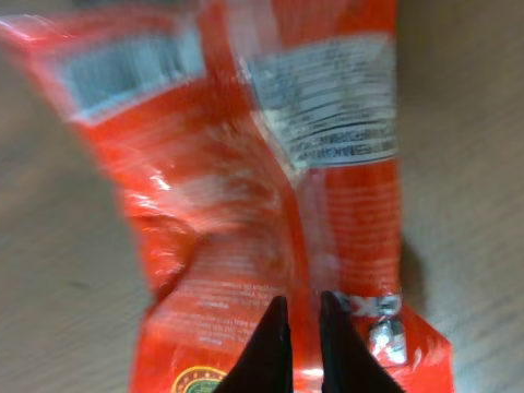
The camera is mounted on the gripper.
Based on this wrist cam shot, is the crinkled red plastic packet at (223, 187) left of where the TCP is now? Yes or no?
Yes
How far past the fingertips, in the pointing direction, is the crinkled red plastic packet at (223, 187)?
4.3 cm
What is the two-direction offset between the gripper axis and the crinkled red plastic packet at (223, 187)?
Left by 2.6 cm, then up by 2.2 cm
